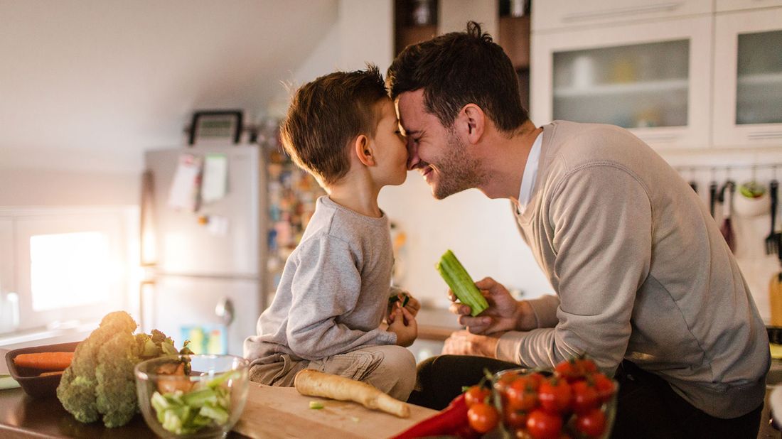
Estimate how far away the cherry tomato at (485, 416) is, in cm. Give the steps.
Opposite edges: (467, 418), (499, 418)
Physical size ≈ 4.4 cm
Size in the image = 499 - 467 = 32 px
Focal length ≈ 660 px
Depth = focal length * physical size / size in the image = 660 * 4.4 / 32 = 90.8 cm
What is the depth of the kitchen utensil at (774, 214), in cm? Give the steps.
Opposite edges: (777, 180), (771, 254)
Physical size ≈ 32.4 cm
Size in the image = sqrt((777 - 771)^2 + (254 - 180)^2) = 74 px
Depth = focal length * physical size / size in the image = 660 * 32.4 / 74 = 289.0 cm
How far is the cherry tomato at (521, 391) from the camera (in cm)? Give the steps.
Opposite edges: (521, 376), (521, 411)
Physical size ≈ 4.6 cm
Size in the image = 411 - 376 = 35 px
Depth = focal length * physical size / size in the image = 660 * 4.6 / 35 = 86.7 cm
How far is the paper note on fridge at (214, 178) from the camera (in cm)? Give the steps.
Opposite edges: (215, 154), (214, 201)
Physical size ≈ 24.7 cm
Size in the image = sqrt((215 - 214)^2 + (201 - 154)^2) = 47 px
Depth = focal length * physical size / size in the image = 660 * 24.7 / 47 = 346.9 cm
